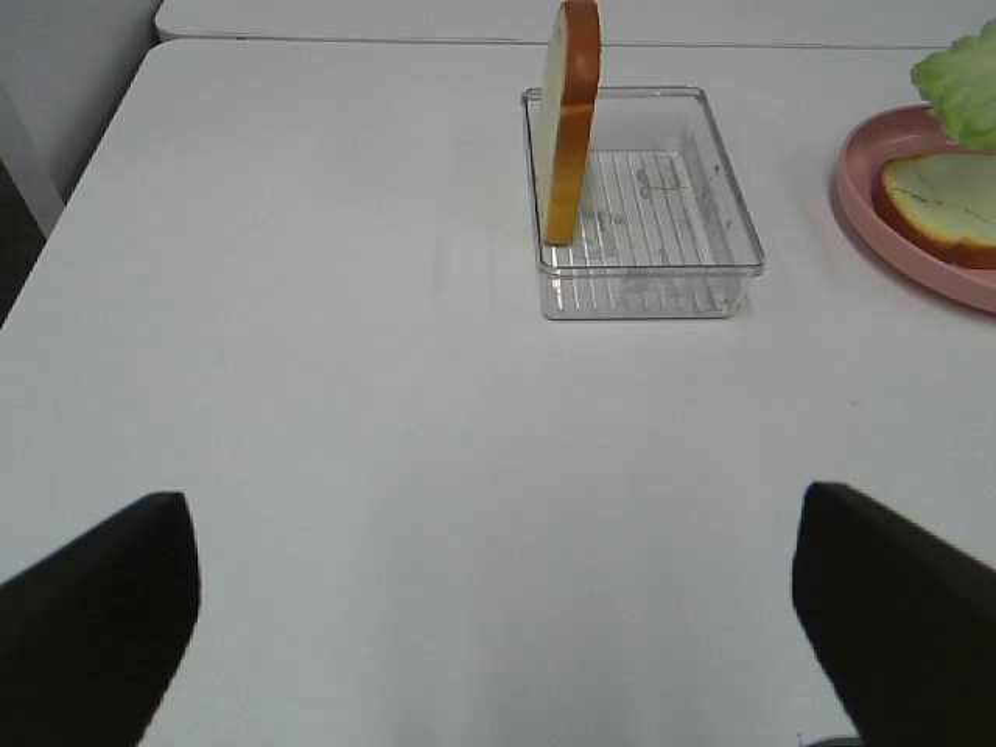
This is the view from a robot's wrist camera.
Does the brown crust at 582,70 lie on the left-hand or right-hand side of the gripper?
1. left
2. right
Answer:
2.
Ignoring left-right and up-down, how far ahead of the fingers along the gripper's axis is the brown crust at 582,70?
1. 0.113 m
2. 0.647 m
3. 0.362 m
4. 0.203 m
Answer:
3.
